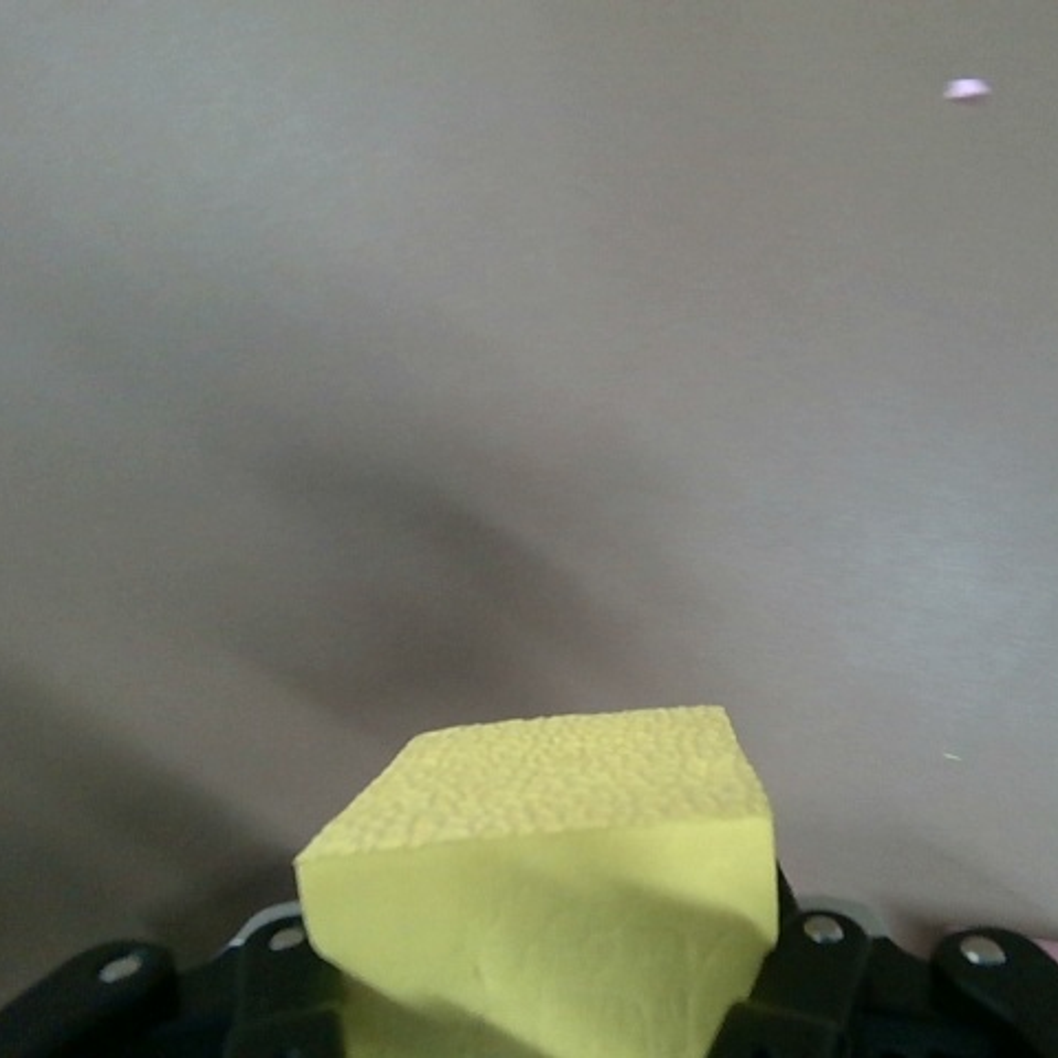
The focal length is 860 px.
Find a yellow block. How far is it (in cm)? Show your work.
Location: (549, 887)
Endpoints: (302, 898), (775, 879)
Apparent span = √((775 − 302)² + (898 − 879)²) = 473 px
Physical span ≈ 5.8 cm
Distance = focal length × physical span ÷ apparent span = 860 × 5.8 ÷ 473 = 10.5 cm
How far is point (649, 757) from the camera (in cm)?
13.0
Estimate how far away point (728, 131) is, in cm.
29.4
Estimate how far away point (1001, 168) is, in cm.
28.9
